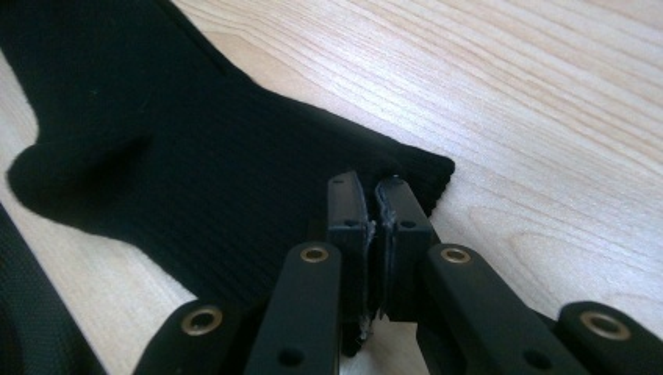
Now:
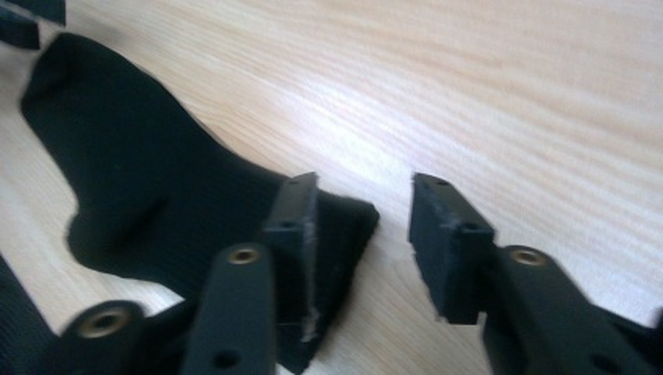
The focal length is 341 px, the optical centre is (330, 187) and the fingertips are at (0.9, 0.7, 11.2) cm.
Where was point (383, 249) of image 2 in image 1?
[457, 189]
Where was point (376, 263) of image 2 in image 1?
[445, 208]
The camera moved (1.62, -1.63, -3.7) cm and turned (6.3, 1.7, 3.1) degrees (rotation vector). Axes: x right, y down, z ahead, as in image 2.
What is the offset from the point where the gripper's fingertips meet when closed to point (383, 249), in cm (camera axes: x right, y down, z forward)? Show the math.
Same point in image 1: (457, 189)
Lens distortion: small
Without the rotation = (457, 189) rotated by (-6.3, -1.7, -3.1) degrees = (447, 220)
Parallax in x = 447 - 383 = 64 px
Pixels from centre = 447 - 330 = 117 px
Depth = (focal length * move right - pixels from centre * move ahead) / parallax = (341 * 1.62 - 117 * (-3.7)) / 64 = (552.42 - (-432.9)) / 64 = 985.32 / 64 = 15.4 cm
Right of the camera = (x - centre x) * depth / focal length = (383 - 330) * 15.4 / 341 = 2.4 cm
Down from the camera = (y - centre y) * depth / focal length = (249 - 187) * 15.4 / 341 = 2.8 cm
From the fingertips = (right, down, depth) - fingertips = (2.4, 2.8, 15.4) - (0.9, 0.7, 11.2) = (1.5, 2.1, 4.2) cm
Would closing now pinch that exact spot? no
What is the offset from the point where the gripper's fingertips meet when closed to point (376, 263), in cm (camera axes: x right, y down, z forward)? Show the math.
Same point in image 1: (445, 208)
Lens distortion: small
Without the rotation = (445, 208) rotated by (-6.3, -1.7, -3.1) degrees = (437, 240)
Parallax in x = 437 - 376 = 61 px
Pixels from centre = 437 - 330 = 107 px
Depth = (focal length * move right - pixels from centre * move ahead) / parallax = (341 * 1.62 - 107 * (-3.7)) / 61 = (552.42 - (-395.9)) / 61 = 948.32 / 61 = 15.5 cm
Right of the camera = (x - centre x) * depth / focal length = (376 - 330) * 15.5 / 341 = 2.1 cm
Down from the camera = (y - centre y) * depth / focal length = (263 - 187) * 15.5 / 341 = 3.5 cm
From the fingertips = (right, down, depth) - fingertips = (2.1, 3.5, 15.5) - (0.9, 0.7, 11.2) = (1.2, 2.8, 4.3) cm
Would closing now pinch that exact spot? no
